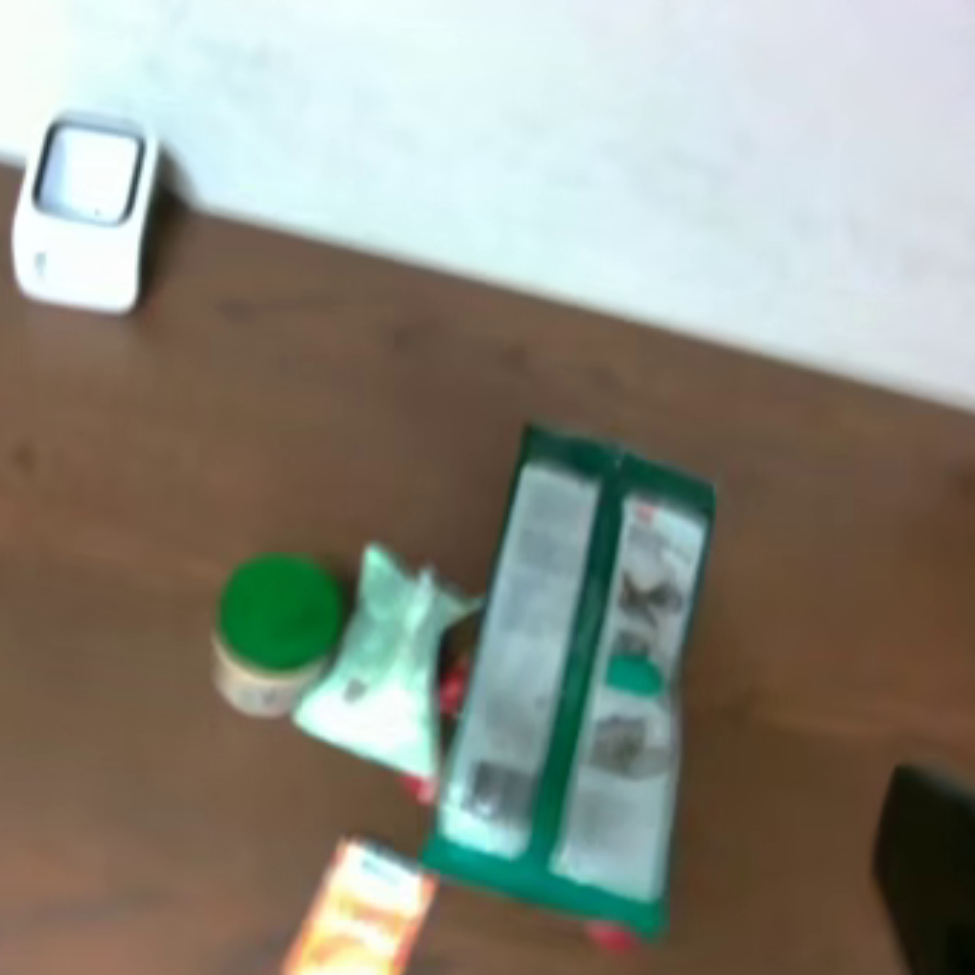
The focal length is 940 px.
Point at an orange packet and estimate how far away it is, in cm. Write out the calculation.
Location: (346, 962)
Opposite edges: (312, 908), (409, 951)
Apparent span = √((409 − 312)² + (951 − 908)²) = 106 px
Physical span ≈ 5.7 cm
Distance from the camera = focal length × physical span ÷ apparent span = 940 × 5.7 ÷ 106 = 50.5 cm
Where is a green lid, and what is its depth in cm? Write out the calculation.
Location: (283, 599)
Opposite edges: (220, 614), (340, 614)
Apparent span = 340 − 220 = 120 px
Physical span ≈ 6.4 cm
Distance from the camera = focal length × physical span ÷ apparent span = 940 × 6.4 ÷ 120 = 50.1 cm
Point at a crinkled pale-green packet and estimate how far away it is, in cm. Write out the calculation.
Location: (366, 708)
Opposite edges: (360, 756), (436, 579)
Apparent span = √((436 − 360)² + (756 − 579)²) = 193 px
Physical span ≈ 11.6 cm
Distance from the camera = focal length × physical span ÷ apparent span = 940 × 11.6 ÷ 193 = 56.5 cm
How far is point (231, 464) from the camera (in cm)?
64.7
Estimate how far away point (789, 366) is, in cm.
79.7
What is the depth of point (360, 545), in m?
0.630
